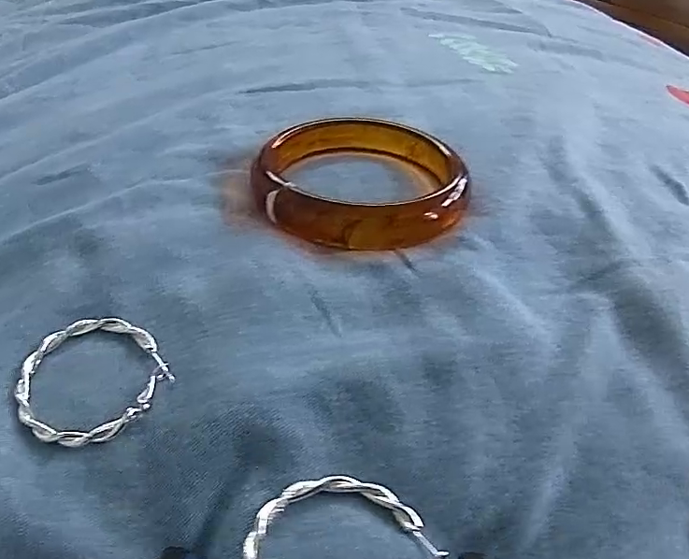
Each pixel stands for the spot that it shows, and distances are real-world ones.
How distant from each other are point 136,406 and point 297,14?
1.251ft

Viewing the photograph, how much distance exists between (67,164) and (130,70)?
0.388 feet

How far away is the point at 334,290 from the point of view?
162 millimetres

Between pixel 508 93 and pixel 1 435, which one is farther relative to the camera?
pixel 508 93

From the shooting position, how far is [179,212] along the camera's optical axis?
0.185 meters

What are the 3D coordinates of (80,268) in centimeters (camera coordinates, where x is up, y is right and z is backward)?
(0.6, -7.9, -16.1)

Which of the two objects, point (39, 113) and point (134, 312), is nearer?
point (134, 312)

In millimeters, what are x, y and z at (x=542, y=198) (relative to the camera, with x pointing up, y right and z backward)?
(34, 77, -216)

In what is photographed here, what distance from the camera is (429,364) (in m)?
0.144

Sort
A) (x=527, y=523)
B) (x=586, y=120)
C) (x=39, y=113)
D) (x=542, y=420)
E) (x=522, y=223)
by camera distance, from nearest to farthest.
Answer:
(x=527, y=523) → (x=542, y=420) → (x=522, y=223) → (x=39, y=113) → (x=586, y=120)

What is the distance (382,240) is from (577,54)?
1.240 ft

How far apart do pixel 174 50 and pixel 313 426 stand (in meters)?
0.292

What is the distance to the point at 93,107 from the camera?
0.853 ft

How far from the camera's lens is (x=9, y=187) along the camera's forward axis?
0.652 ft

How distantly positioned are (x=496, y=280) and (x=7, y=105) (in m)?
0.268

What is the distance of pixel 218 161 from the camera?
213 millimetres

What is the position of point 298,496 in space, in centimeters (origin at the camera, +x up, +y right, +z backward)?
(-4.5, -1.0, -11.3)

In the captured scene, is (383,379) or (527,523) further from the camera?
(383,379)

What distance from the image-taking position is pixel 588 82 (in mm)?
377

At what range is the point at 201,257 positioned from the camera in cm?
16.8

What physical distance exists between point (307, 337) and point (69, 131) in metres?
0.169

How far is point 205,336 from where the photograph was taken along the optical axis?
14.4 cm

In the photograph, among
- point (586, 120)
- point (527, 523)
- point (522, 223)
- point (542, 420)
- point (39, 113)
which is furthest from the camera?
point (586, 120)
